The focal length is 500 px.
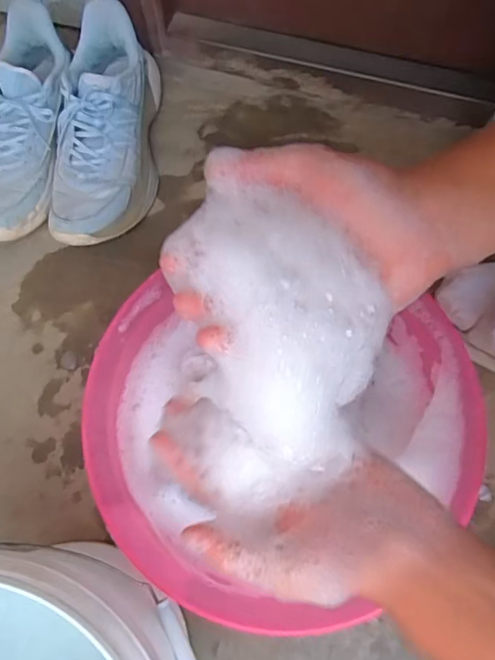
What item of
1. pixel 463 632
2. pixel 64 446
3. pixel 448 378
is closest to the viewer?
pixel 463 632

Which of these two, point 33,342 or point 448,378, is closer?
point 448,378

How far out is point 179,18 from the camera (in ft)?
2.10

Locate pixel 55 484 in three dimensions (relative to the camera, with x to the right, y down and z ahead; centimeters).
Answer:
(-21.3, 17.1, 53.9)

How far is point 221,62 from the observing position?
66.0 centimetres

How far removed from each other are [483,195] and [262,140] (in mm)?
418

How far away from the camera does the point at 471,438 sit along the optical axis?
0.44 meters

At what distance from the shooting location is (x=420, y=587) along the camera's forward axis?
0.812 feet

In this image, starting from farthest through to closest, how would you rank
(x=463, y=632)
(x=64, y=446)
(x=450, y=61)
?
(x=450, y=61), (x=64, y=446), (x=463, y=632)

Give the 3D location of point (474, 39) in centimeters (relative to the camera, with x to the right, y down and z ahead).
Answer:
(25.2, -32.4, 59.3)

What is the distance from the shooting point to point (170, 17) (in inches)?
25.47

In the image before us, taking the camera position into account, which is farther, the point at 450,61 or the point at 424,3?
the point at 450,61

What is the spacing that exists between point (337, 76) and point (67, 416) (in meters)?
0.52

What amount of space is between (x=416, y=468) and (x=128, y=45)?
553 mm

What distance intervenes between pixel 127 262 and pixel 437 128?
41.6 centimetres

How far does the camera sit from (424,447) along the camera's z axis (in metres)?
0.45

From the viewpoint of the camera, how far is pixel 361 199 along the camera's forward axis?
0.28m

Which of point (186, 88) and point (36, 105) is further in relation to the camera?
point (186, 88)

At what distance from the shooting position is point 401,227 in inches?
10.96

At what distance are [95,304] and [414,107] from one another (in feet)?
1.50

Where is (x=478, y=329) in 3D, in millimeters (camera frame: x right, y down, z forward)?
(238, 0, 543)

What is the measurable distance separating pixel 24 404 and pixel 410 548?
463 millimetres

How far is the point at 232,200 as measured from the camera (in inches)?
11.25
